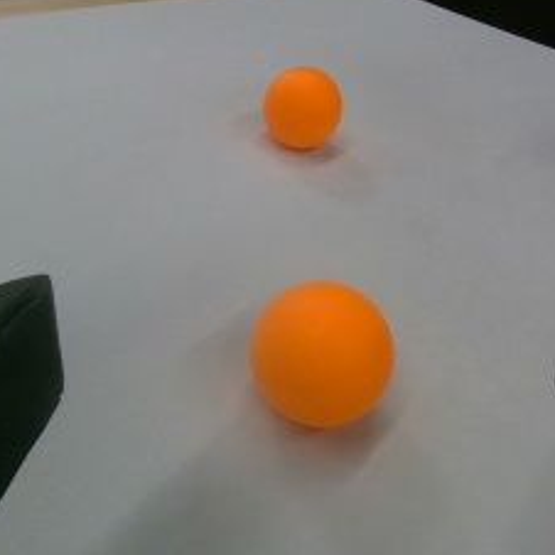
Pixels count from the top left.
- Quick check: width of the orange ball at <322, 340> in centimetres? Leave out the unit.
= 3.6
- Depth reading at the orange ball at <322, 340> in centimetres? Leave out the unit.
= 13.1
